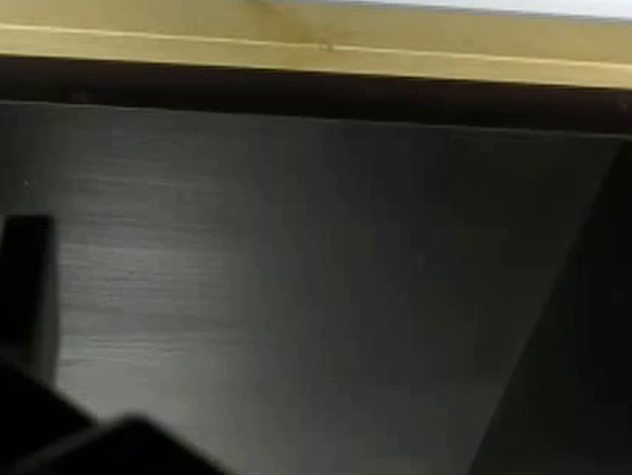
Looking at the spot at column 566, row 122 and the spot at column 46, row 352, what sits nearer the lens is the spot at column 46, row 352.
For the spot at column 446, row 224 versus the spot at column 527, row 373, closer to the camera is the spot at column 446, row 224.
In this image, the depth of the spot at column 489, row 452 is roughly 85.0 cm.
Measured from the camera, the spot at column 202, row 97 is 58.8 cm away.
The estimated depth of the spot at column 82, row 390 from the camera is 80.5 cm.
